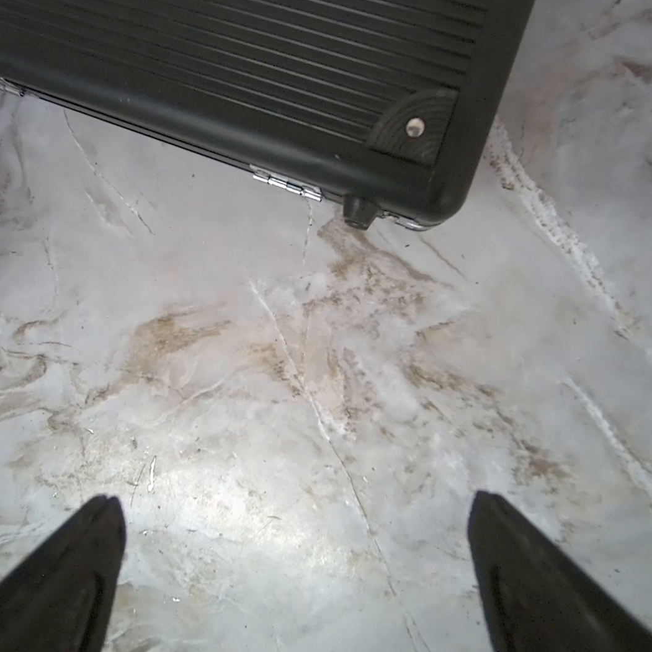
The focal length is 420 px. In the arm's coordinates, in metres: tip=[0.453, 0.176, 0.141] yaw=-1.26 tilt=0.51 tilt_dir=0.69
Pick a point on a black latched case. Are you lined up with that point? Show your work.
Black latched case: pixel (304, 41)
Spot straight below the gripper: (348, 387)
Error right in the image ≈ -0.011 m
Error up in the image ≈ 0.132 m
Image right, in the arm's axes = (cos(yaw), sin(yaw)) = (cos(-1.26), sin(-1.26)) = (0.306, -0.952)
Image up, in the arm's axes = (-sin(yaw), cos(yaw)) = (0.952, 0.306)
Move = error right × image right + error up × image up = -0.011 × (0.306, -0.952) + 0.132 × (0.952, 0.306) = (0.122, 0.051) m
Target = tip + move = (0.453, 0.176) + (0.122, 0.051) = (0.575, 0.227) m
Length of the move = √(0.122² + 0.051²) = 0.132 m
Lined up (within 0.02 m)? 0.132 ≥ 0.02, so no
